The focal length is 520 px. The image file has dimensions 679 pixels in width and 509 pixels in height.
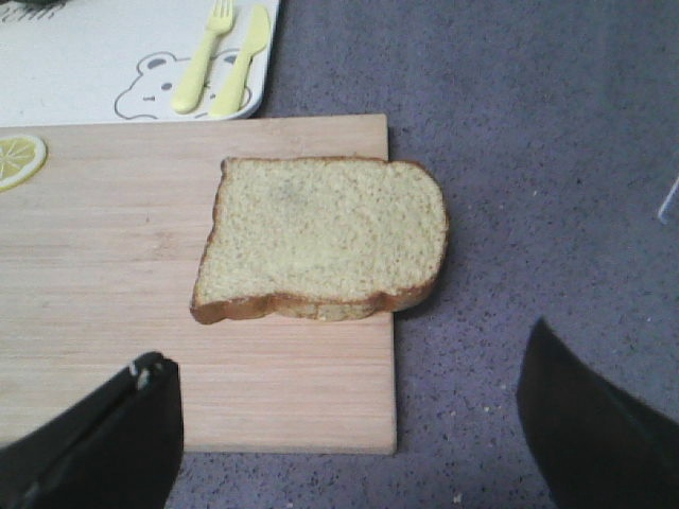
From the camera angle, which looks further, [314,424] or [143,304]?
[143,304]

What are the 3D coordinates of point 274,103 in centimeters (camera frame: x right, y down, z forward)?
(-5.1, -11.4, 43.1)

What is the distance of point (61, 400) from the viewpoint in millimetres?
277

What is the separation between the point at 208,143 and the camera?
385 mm

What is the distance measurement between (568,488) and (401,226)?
0.214 meters

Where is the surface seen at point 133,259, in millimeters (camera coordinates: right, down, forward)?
(-127, 11, 328)

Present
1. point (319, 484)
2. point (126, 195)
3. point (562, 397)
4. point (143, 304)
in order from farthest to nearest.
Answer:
1. point (126, 195)
2. point (143, 304)
3. point (319, 484)
4. point (562, 397)

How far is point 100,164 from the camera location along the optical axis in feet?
1.247

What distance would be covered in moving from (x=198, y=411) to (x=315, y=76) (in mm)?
295

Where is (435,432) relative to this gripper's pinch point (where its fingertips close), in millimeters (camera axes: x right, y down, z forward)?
(47, 64, 148)

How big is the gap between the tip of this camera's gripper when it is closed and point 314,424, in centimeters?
15.2

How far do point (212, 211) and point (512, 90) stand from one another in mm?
254

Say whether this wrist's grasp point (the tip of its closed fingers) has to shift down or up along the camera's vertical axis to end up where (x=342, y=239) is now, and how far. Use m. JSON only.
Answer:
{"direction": "up", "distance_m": 0.034}

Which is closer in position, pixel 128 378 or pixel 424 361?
pixel 128 378

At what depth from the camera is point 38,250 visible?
33.7cm

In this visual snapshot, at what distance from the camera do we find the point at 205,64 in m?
0.453

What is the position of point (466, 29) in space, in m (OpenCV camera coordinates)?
(0.116, -0.190, 0.469)

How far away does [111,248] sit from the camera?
1.096 feet

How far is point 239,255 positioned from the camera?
0.992 ft

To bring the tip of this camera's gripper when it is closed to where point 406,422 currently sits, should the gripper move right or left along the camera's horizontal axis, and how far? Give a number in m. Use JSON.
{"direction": "right", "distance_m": 0.033}

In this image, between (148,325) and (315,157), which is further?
(315,157)

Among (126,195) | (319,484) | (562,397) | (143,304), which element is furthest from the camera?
(126,195)

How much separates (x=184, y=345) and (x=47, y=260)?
0.116 m

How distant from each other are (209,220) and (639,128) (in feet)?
1.010

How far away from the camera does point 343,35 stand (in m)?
0.480

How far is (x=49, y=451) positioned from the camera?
0.249 ft

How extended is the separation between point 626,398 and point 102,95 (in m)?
0.463
